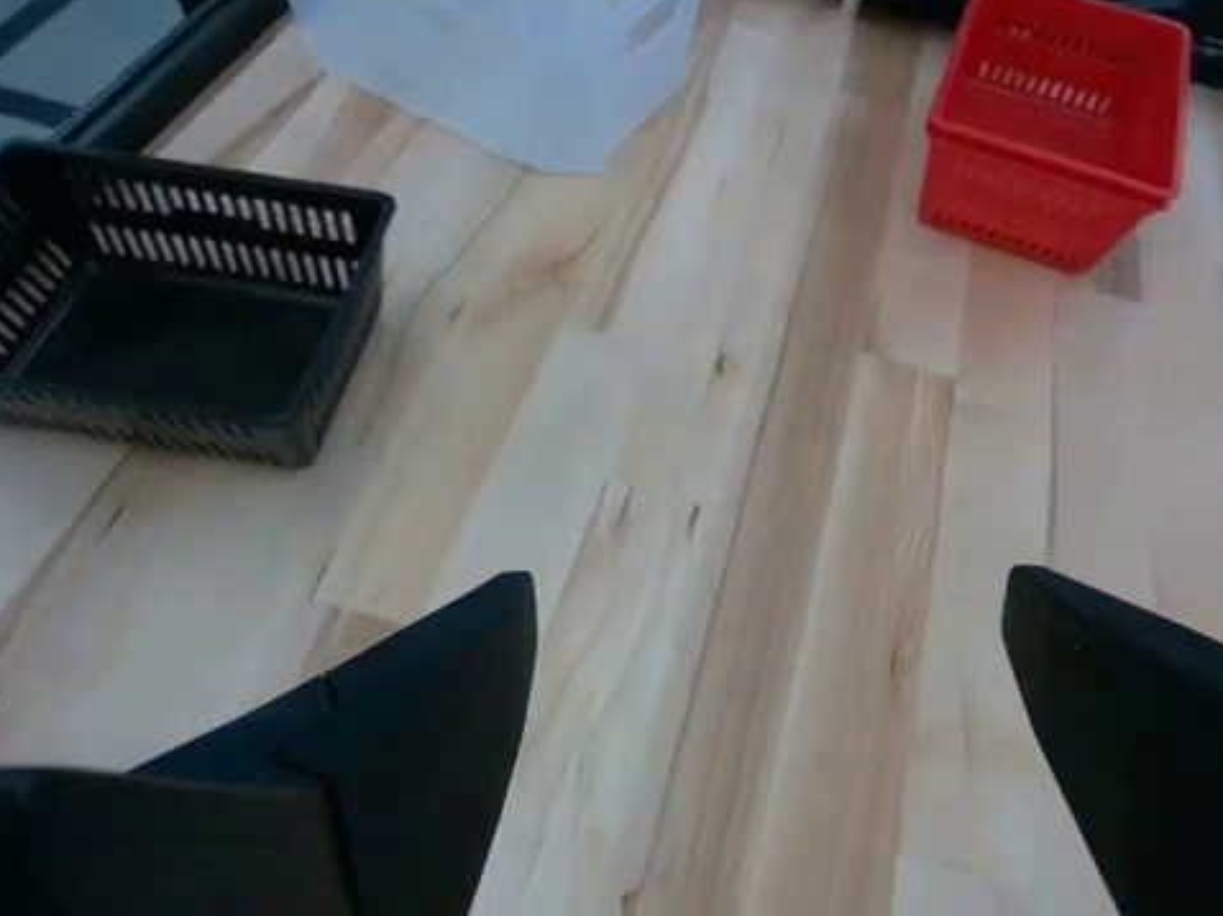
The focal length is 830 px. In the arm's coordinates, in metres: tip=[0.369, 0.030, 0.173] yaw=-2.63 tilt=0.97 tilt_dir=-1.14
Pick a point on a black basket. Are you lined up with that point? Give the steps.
Black basket: at (126, 298)
Spot straight below the gripper: (664, 858)
Error right in the image ≈ -0.231 m
Error up in the image ≈ 0.207 m
Image right, in the arm's axes = (cos(yaw), sin(yaw)) = (cos(-2.63), sin(-2.63)) = (-0.872, -0.490)
Image up, in the arm's axes = (-sin(yaw), cos(yaw)) = (0.490, -0.872)
Move = error right · image right + error up · image up = -0.231 · (-0.872, -0.490) + 0.207 · (0.490, -0.872) = (0.303, -0.067) m
Goal = tip + move = (0.369, 0.030) + (0.303, -0.067) = (0.672, -0.037) m
Length of the move = √(0.303² + (-0.067)²) = 0.310 m
Lined up (within 0.02 m)? 0.310 ≥ 0.02, so no
